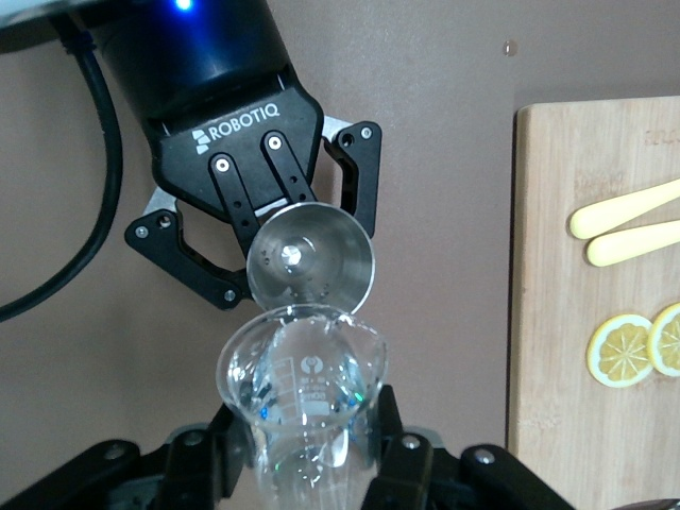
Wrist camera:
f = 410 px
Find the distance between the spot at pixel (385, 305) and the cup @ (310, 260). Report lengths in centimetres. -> Estimated: 14.2 cm.
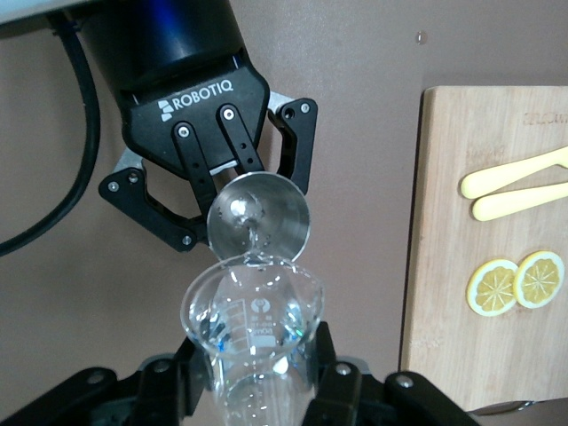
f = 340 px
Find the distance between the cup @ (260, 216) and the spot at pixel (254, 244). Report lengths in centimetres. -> Estimated: 1.4 cm.
